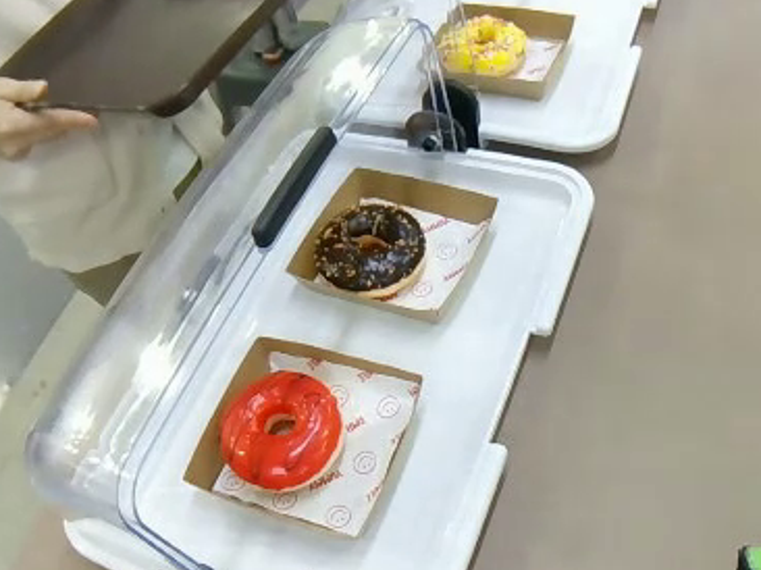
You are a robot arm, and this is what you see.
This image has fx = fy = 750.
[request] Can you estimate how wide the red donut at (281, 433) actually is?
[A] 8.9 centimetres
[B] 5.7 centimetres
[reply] A
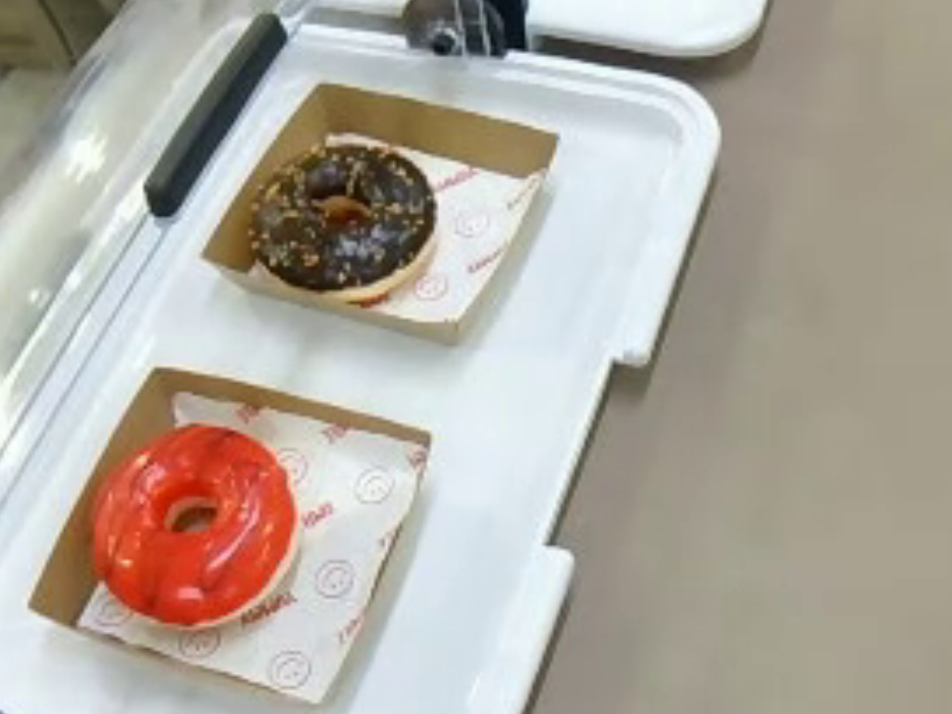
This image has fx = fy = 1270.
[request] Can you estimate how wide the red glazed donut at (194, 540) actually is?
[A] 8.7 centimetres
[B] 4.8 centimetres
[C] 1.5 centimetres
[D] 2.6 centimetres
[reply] A
